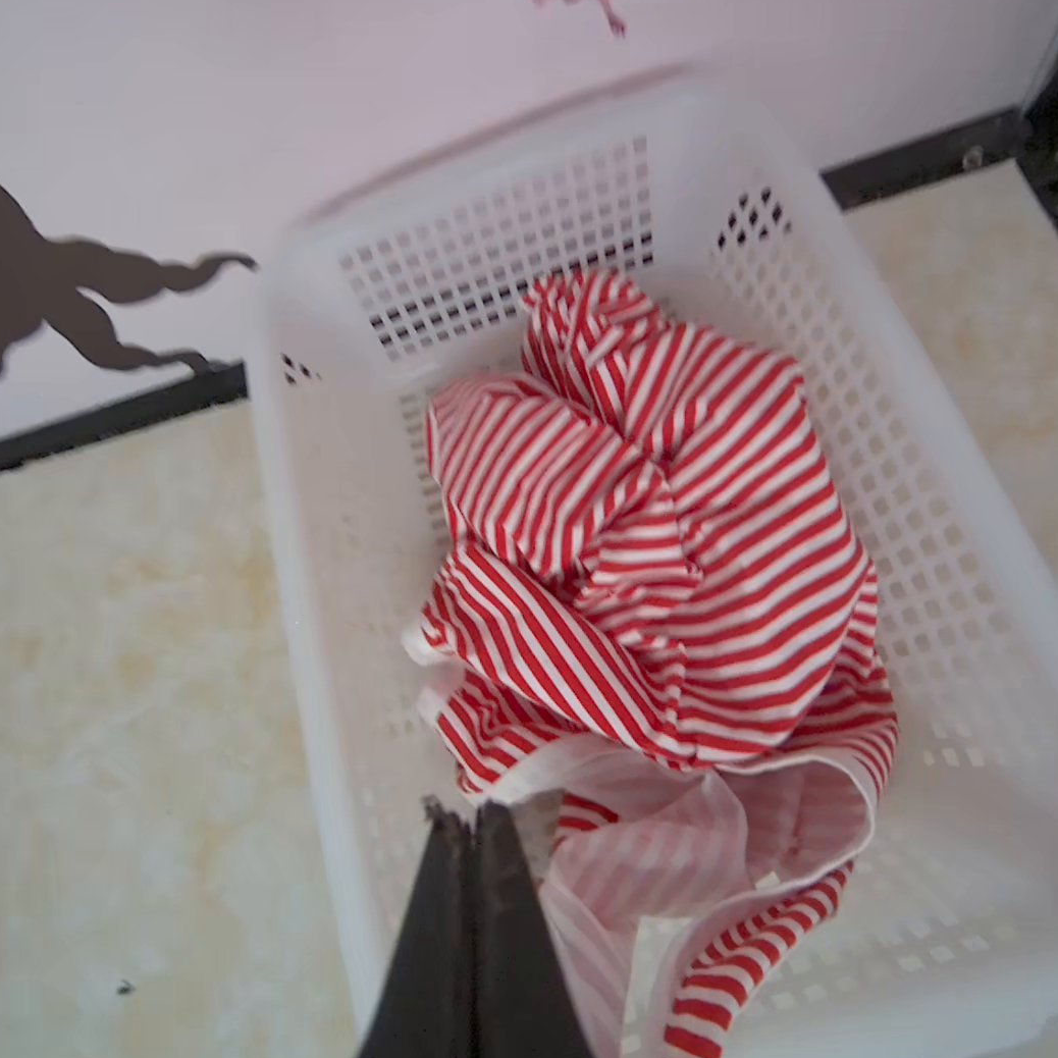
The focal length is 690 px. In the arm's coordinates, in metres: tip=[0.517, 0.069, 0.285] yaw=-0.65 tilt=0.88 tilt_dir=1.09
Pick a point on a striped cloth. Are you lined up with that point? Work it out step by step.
Striped cloth: at (652, 609)
Where the gripper would land if lowered vertically: (483, 857)
Offset right in the picture ≈ 0.033 m
Offset up in the picture ≈ 0.074 m
Picture right, in the arm's axes = (cos(yaw), sin(yaw)) = (cos(-0.65), sin(-0.65)) = (0.796, -0.605)
Picture up, in the arm's axes = (-sin(yaw), cos(yaw)) = (0.605, 0.796)
Move = offset right · picture right + offset up · picture up = 0.033 · (0.796, -0.605) + 0.074 · (0.605, 0.796) = (0.071, 0.039) m
Goal = tip + move = (0.517, 0.069) + (0.071, 0.039) = (0.588, 0.108) m
Length of the move = √(0.071² + 0.039²) = 0.081 m
Lined up (within 0.02 m)? 0.081 ≥ 0.02, so no
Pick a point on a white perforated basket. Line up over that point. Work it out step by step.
White perforated basket: at (1019, 894)
Where the gripper would land if lowered vertically: (483, 857)
Offset right in the picture ≈ 0.143 m
Offset up in the picture ≈ -0.023 m
Picture right, in the arm's axes = (cos(yaw), sin(yaw)) = (cos(-0.65), sin(-0.65)) = (0.796, -0.605)
Picture up, in the arm's axes = (-sin(yaw), cos(yaw)) = (0.605, 0.796)
Move = offset right · picture right + offset up · picture up = 0.143 · (0.796, -0.605) + (-0.023) · (0.605, 0.796) = (0.100, -0.105) m
Goal = tip + move = (0.517, 0.069) + (0.100, -0.105) = (0.617, -0.036) m
Length of the move = √(0.100² + (-0.105)²) = 0.145 m
Lined up already (within 0.02 m)? 0.145 ≥ 0.02, so no
